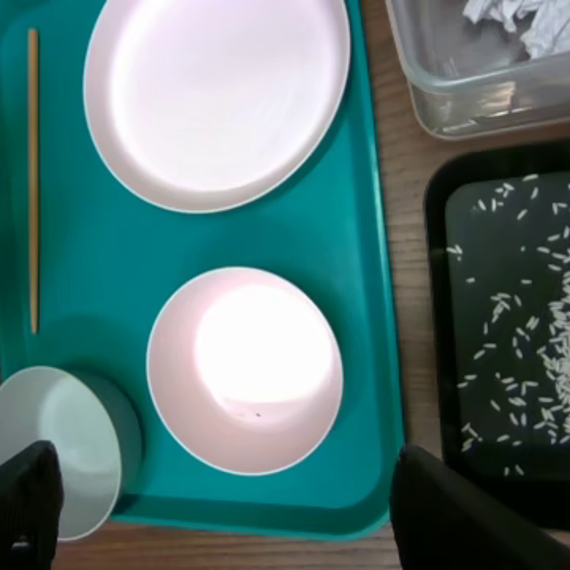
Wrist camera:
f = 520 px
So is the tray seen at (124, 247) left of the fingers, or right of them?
left
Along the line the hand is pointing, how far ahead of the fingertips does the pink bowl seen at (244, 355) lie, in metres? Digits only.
0.215
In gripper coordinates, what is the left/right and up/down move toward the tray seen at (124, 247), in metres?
left 0.075 and down 0.062
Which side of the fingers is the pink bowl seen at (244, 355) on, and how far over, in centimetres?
right 1.2
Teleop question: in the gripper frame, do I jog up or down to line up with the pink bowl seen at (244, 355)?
down
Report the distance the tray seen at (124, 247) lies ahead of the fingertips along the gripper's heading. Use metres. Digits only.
0.283
